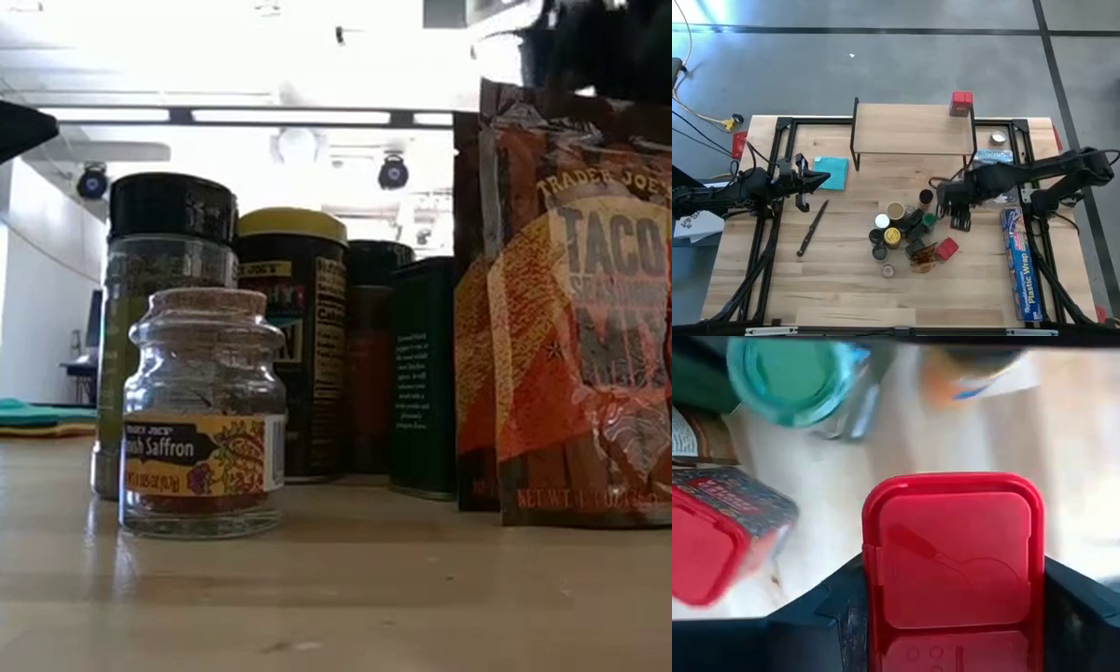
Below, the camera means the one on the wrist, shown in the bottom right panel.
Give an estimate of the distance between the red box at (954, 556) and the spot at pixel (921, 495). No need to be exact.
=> About 17 millimetres
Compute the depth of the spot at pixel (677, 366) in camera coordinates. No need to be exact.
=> About 156 millimetres
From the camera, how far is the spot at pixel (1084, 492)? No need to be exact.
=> About 228 millimetres
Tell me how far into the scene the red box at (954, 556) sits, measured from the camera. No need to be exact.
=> About 75 millimetres
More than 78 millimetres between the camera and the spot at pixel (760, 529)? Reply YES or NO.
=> YES
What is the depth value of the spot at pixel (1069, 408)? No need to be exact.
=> About 219 millimetres
